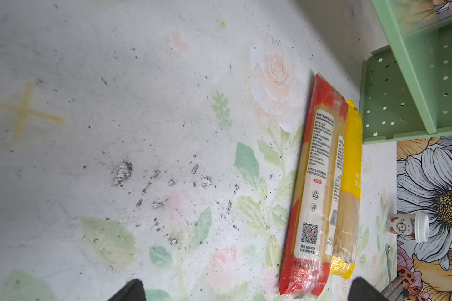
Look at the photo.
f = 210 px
If the camera turned toward the paper cup and badly overshot, from which edge of the view would the paper cup leave, left or right?
[A] left
[B] right
Answer: A
Suppose the arm on whichever side of the frame is closer handles the paper cup. Is that the right-side arm?
[A] no
[B] yes
Answer: B
Bucketing x into two bins where bin 0 is the left half, which does the red-ended pasta bag located at column 313, row 218 fall in, column 0 or column 1?
[A] column 0
[B] column 1
Answer: B
